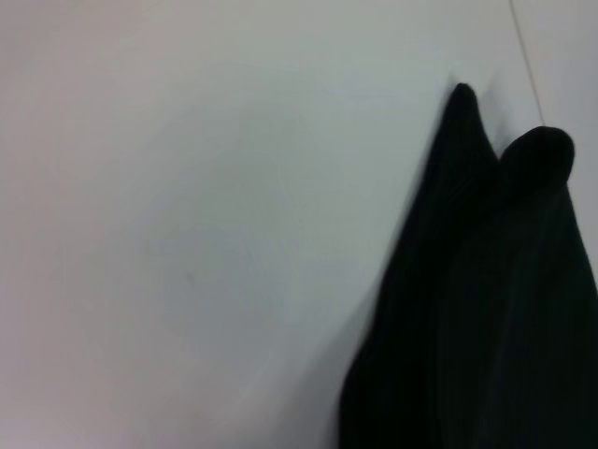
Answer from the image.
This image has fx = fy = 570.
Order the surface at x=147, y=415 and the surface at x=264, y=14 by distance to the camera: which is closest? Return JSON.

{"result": "surface at x=147, y=415"}

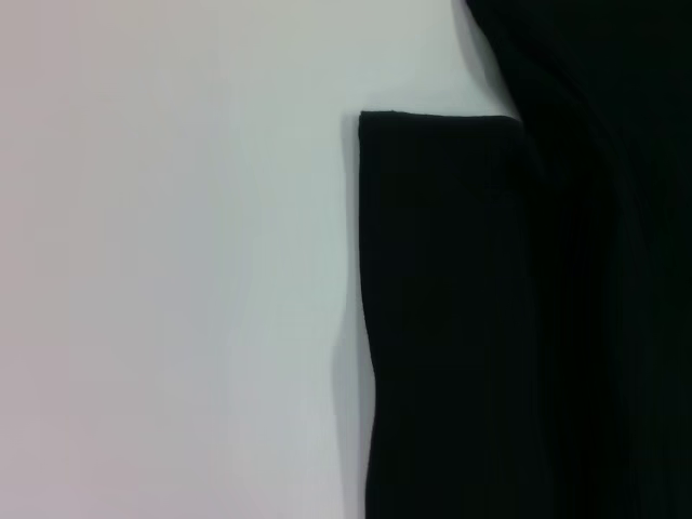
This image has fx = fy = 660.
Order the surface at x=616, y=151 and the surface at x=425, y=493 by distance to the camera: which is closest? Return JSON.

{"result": "surface at x=425, y=493"}

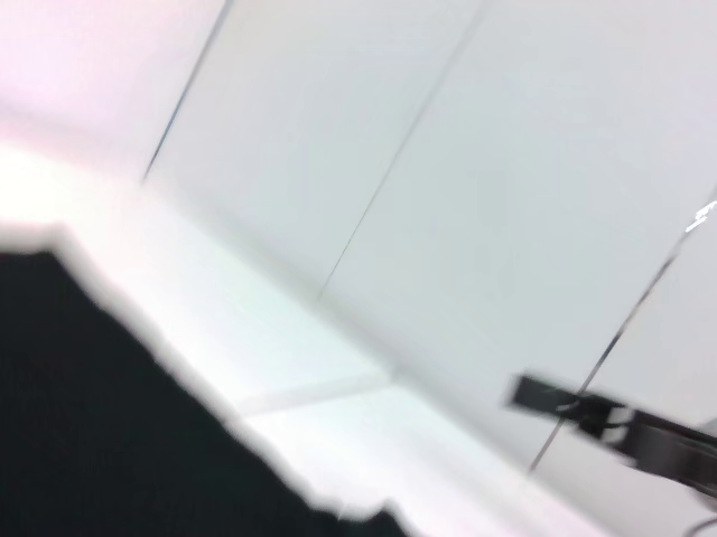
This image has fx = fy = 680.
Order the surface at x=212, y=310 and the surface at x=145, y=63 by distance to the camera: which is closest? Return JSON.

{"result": "surface at x=212, y=310"}

